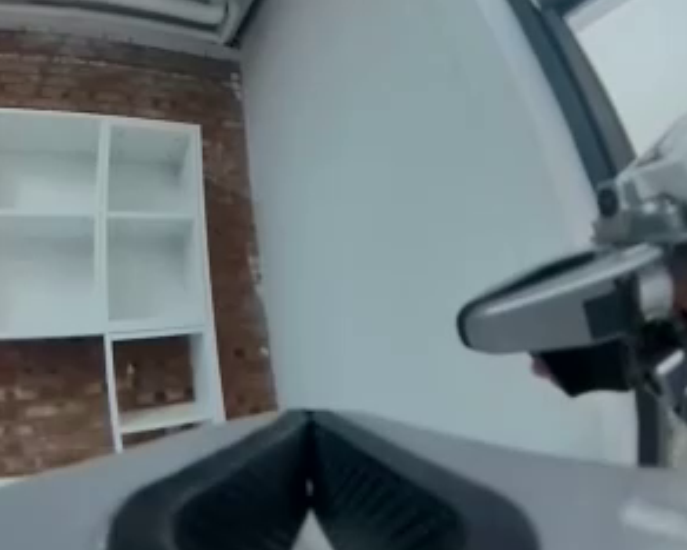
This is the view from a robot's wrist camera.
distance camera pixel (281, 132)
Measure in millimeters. About 1266 mm.
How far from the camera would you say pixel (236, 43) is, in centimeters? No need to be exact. 157 cm from the camera.
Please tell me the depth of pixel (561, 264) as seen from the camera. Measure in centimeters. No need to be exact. Somewhere near 21 cm.
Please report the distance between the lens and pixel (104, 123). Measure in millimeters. Maybe 865 mm.
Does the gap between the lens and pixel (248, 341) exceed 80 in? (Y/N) N
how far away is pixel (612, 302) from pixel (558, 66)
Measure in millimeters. Best guess: 815 mm.
